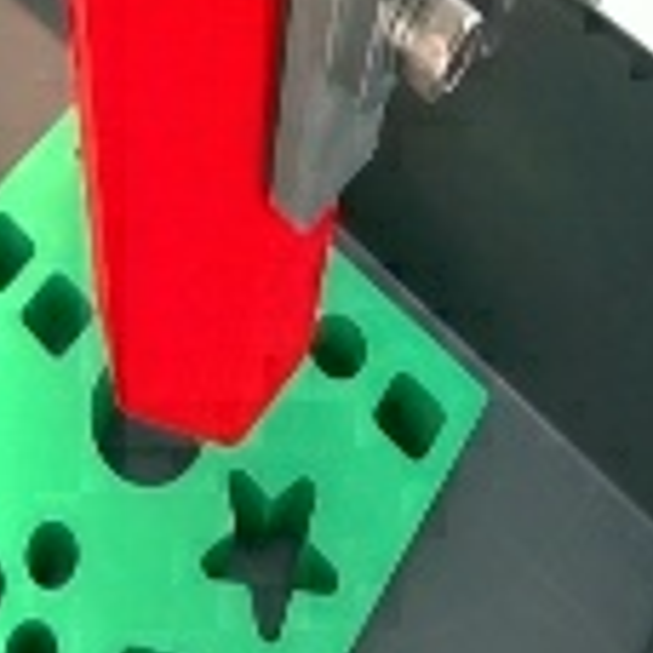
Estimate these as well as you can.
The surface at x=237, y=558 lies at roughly seventeen inches from the camera.
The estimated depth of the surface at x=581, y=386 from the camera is nineteen inches.
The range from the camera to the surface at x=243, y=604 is fifteen inches.
